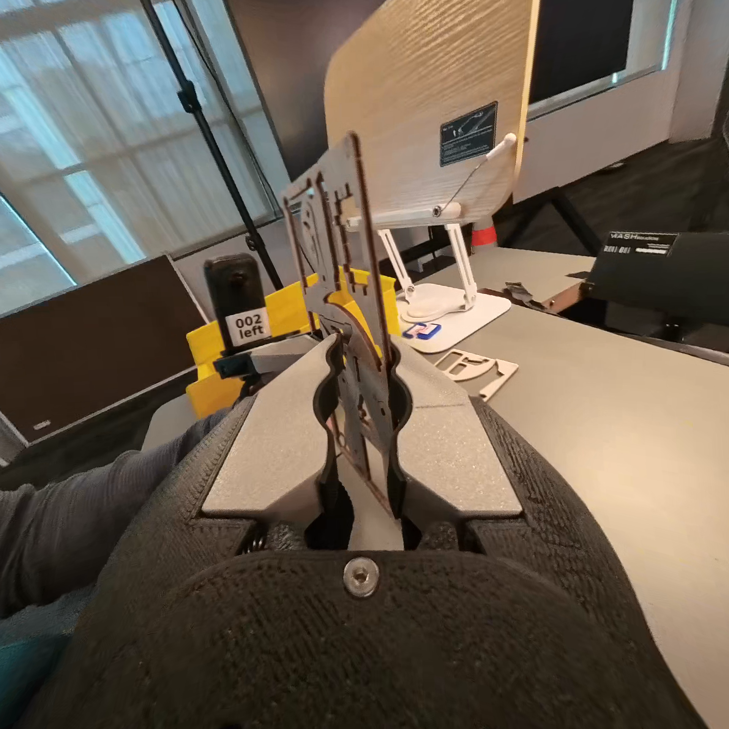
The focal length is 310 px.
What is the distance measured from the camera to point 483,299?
1.602 feet

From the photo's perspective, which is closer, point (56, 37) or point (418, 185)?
point (418, 185)

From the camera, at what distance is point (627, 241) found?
0.410m

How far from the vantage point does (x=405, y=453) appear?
76 mm

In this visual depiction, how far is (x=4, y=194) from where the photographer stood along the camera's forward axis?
1.924 metres

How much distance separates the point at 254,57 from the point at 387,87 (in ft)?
3.217

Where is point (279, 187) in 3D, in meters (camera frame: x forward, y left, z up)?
(2.444, 0.678, 1.412)

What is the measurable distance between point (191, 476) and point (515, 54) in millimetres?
387

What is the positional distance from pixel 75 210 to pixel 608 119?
4929 millimetres

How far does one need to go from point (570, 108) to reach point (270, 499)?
4426 millimetres

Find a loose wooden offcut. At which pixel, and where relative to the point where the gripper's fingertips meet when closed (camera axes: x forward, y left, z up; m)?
(477, 369), offset (0.205, -0.133, -0.019)

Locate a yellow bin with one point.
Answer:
(292, 311)

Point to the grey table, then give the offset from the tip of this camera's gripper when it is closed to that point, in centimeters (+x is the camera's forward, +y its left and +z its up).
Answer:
(591, 434), offset (9.9, -18.8, -7.1)

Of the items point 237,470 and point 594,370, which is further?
point 594,370

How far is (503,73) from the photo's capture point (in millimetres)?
273

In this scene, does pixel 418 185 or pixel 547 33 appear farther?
pixel 547 33

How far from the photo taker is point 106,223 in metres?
2.147

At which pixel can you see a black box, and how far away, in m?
(663, 268), 0.375 m

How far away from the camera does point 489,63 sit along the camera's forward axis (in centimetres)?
28.0

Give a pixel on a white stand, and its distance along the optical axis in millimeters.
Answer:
(453, 311), 484 millimeters

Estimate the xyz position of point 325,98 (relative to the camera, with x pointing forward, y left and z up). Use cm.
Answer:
(48.1, 6.1, 41.9)

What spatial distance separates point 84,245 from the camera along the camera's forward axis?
7.070 ft
